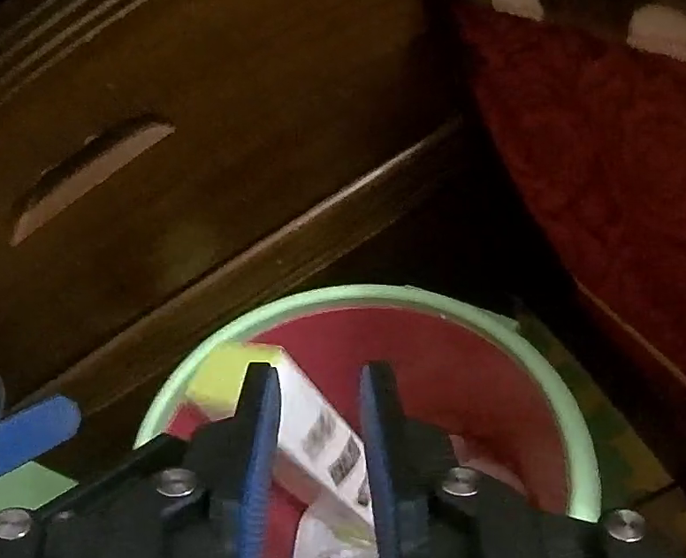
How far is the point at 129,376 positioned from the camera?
327 millimetres

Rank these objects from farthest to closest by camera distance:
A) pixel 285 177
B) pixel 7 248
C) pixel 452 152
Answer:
pixel 452 152 > pixel 285 177 > pixel 7 248

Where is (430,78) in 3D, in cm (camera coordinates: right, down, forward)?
(4.9, -10.9, 28.2)

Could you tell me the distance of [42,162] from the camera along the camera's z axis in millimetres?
213

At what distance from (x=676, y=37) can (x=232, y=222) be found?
23.1cm

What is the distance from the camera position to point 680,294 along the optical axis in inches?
8.84

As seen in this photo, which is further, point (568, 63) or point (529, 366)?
point (529, 366)

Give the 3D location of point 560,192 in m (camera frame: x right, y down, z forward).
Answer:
(0.117, -0.045, 0.275)

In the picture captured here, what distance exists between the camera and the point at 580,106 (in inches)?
8.49

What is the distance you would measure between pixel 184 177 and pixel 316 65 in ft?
0.28

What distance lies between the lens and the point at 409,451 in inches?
3.70

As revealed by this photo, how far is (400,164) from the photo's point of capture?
1.025ft

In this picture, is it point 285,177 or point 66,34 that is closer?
point 66,34

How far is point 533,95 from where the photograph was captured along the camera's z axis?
9.62 inches

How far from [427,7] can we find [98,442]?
358mm

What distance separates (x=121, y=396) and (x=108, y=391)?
1.2cm

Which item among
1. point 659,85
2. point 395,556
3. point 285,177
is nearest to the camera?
point 395,556

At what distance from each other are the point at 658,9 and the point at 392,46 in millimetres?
145

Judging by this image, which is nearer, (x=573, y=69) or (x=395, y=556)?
(x=395, y=556)

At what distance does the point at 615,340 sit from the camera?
1.031 ft

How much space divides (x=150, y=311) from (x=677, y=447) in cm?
35.6

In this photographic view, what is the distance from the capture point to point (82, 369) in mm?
308

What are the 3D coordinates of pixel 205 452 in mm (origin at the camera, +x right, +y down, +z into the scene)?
(-25, 32, 95)
